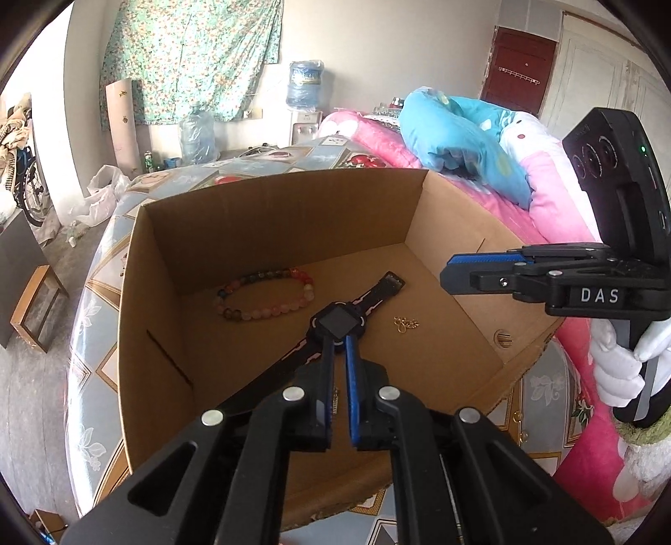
> camera to point column 239, row 378 distance pls
Options: 40 millimetres | 18 millimetres | 187 millimetres | 86 millimetres
187 millimetres
> If you measured from the camera, how much farther would point column 461, row 140 be than point column 495, row 411?
Options: 200 millimetres | 90 millimetres | 134 millimetres
200 millimetres
> Quick check: how far is point column 180, row 120 from point column 225, row 102?
Options: 350 millimetres | 209 millimetres
350 millimetres
